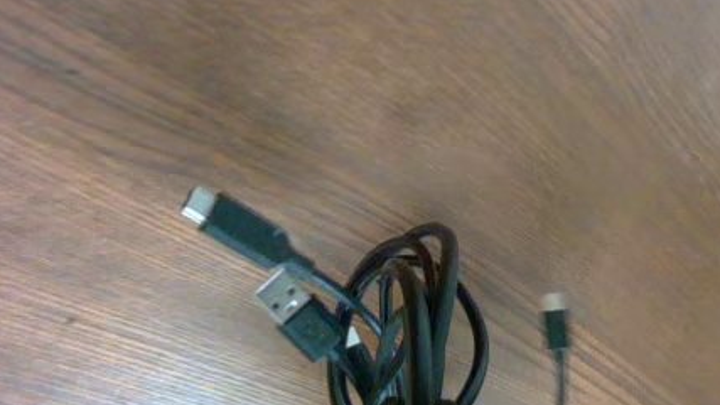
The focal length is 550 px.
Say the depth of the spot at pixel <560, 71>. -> Approx. 0.293 m
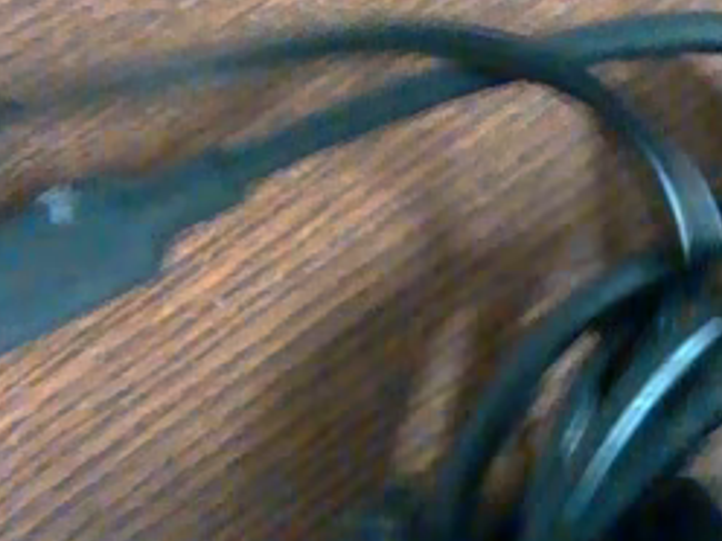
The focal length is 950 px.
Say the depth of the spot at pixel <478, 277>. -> Approx. 0.108 m
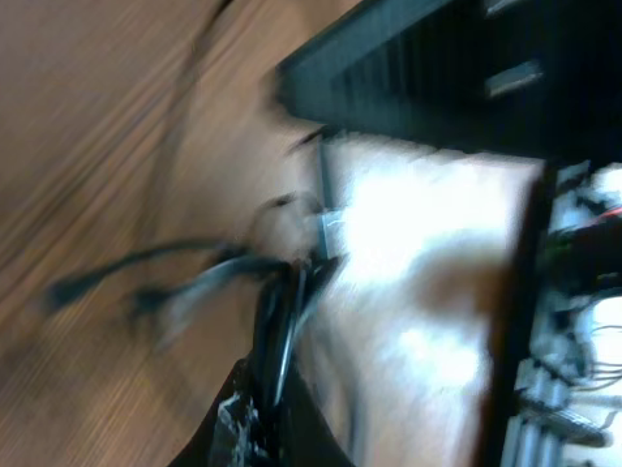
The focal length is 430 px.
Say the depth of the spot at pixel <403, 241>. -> Approx. 0.347 m
